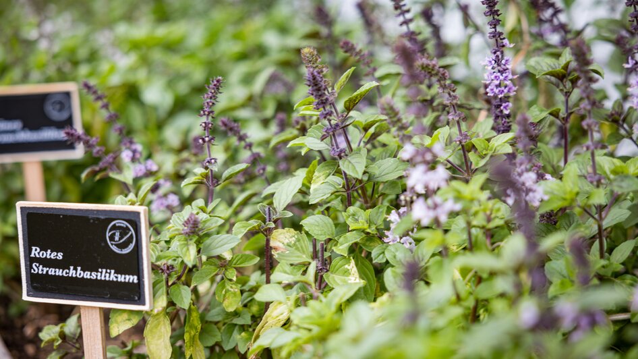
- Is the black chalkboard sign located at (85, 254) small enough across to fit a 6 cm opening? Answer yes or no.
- No
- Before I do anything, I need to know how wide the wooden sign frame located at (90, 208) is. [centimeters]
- 10.2 cm
